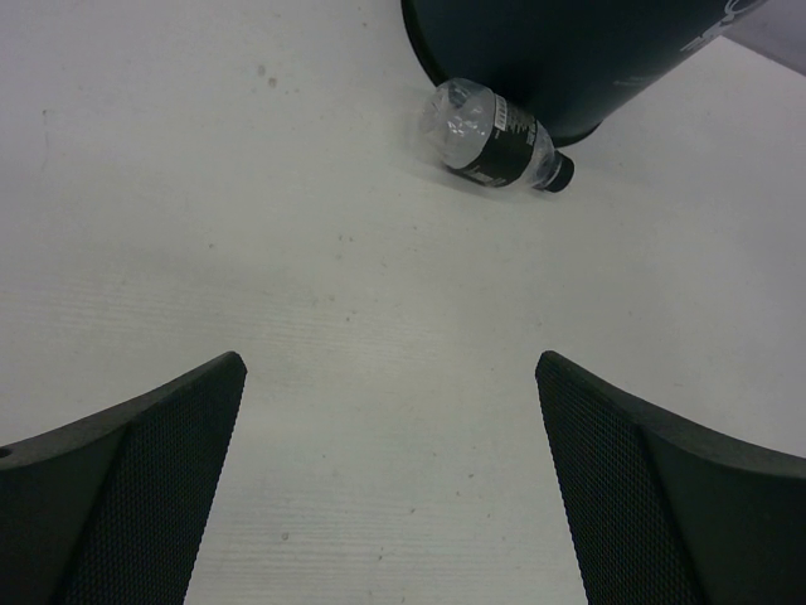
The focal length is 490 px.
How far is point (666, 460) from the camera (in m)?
0.073
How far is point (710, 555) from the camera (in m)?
0.063
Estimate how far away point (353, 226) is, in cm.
35.5
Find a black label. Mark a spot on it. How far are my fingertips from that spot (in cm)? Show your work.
Where the fingertips would meet: at (384, 387), depth ~ 14.8 cm
Black label: at (505, 156), depth ~ 36.1 cm
Forward = object depth - fingertip depth = 36.1 - 14.8 = 21.3 cm
Right of the fingertips ~ 7.8 cm
Down from the fingertips ~ -13.4 cm
Straight-line distance = sqrt(forward**2 + right**2 + down**2) = sqrt(21.3**2 + 7.8**2 + (-13.4)**2) = 26.3 cm
